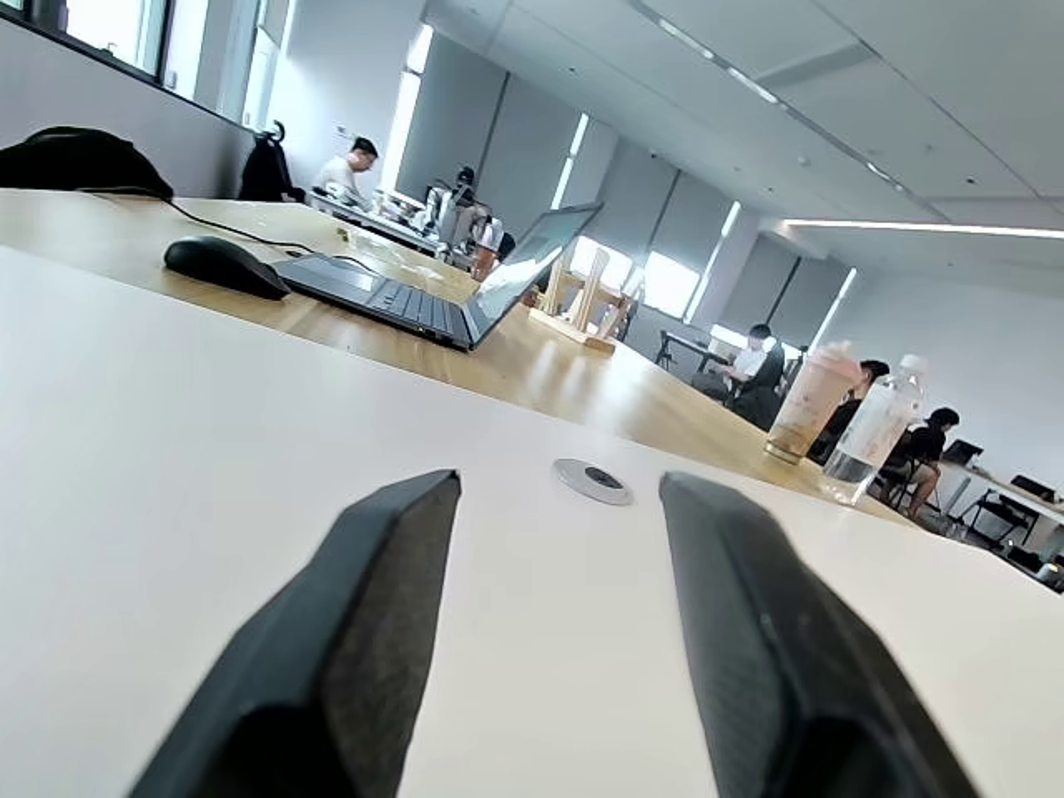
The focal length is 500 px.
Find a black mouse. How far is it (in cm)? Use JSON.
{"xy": [225, 265], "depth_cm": 41.9}
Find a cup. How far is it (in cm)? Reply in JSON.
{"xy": [808, 404], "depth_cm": 73.4}
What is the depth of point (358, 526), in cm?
7.1
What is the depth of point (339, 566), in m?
0.064
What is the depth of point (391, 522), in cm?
7.2
